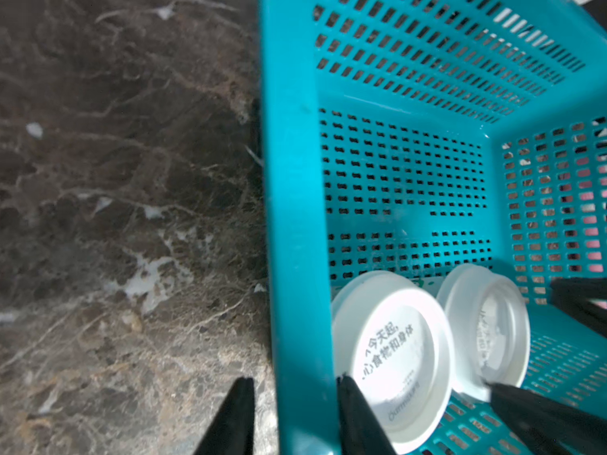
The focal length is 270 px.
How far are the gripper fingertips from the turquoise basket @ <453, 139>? Distance is 29.0 cm.
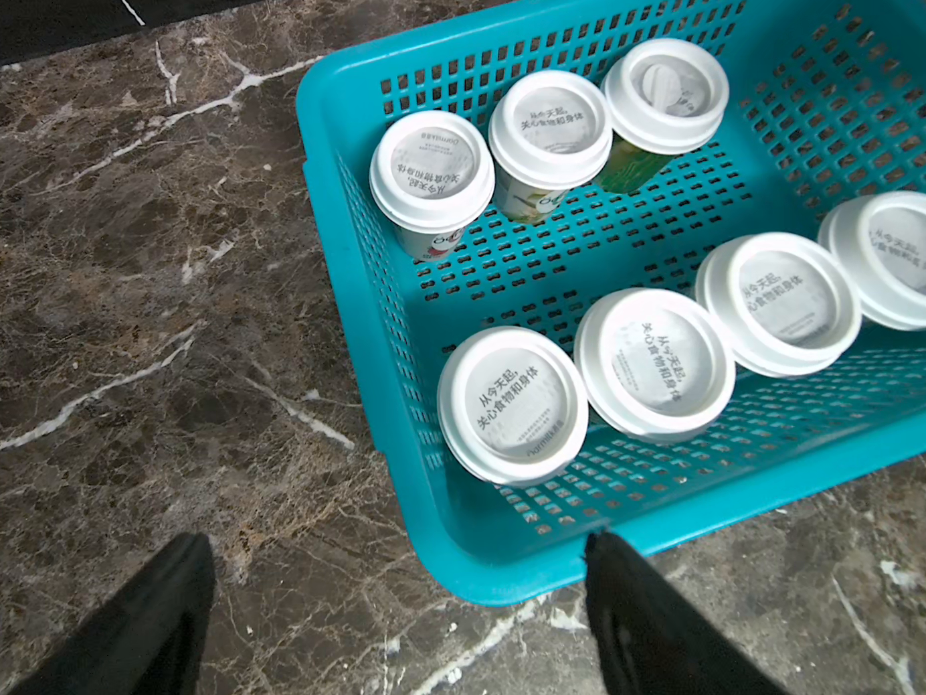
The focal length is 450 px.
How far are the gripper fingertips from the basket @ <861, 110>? Distance is 37.5 cm.
